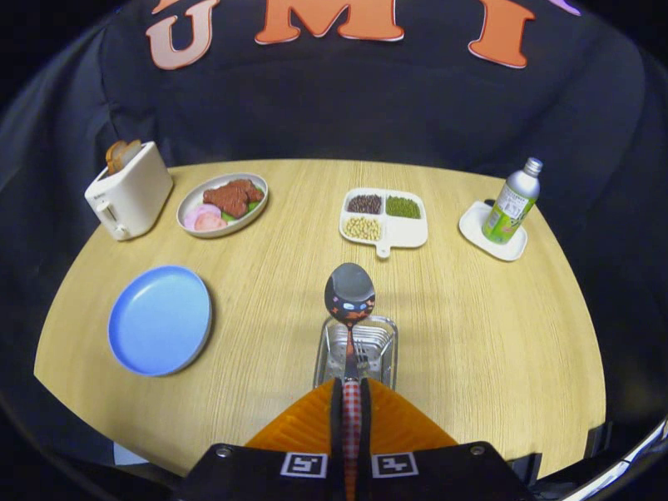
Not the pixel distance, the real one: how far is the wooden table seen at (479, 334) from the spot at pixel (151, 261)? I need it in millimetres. 569 millimetres.
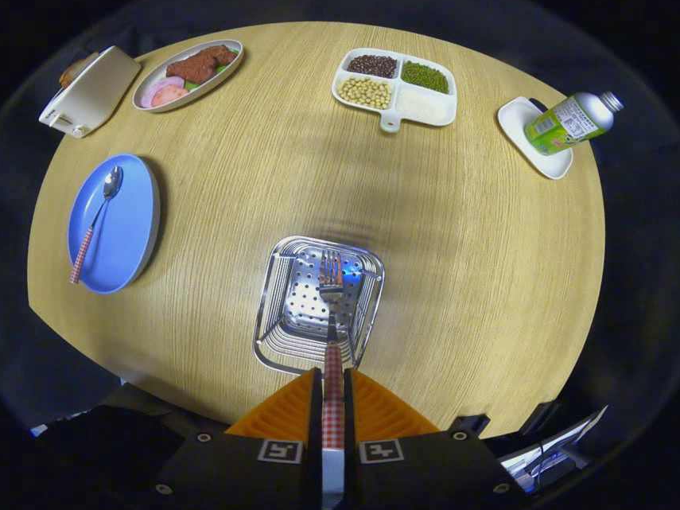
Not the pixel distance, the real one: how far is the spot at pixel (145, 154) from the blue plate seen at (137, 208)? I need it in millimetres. 96 millimetres.
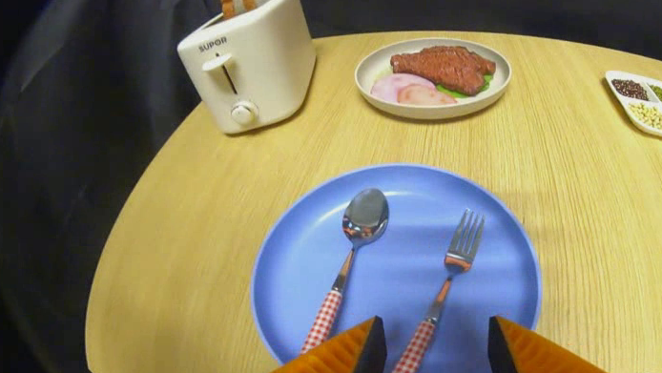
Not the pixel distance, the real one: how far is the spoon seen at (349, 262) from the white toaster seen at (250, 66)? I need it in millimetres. 254 millimetres.
